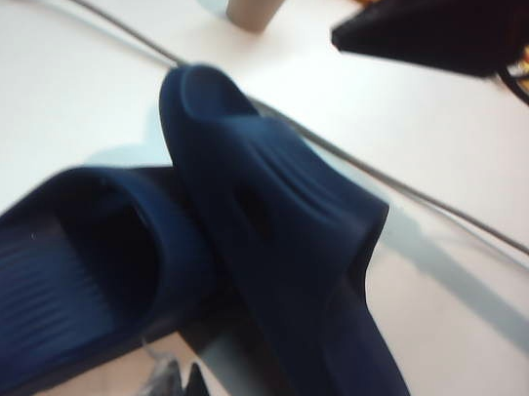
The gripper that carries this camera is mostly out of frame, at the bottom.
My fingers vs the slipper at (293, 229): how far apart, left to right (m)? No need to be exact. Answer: 0.04 meters to the right, roughly.
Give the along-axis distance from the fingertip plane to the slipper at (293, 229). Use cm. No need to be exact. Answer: 13 centimeters more.
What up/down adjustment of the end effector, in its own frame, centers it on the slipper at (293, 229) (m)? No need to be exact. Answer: Move 0.04 meters down.
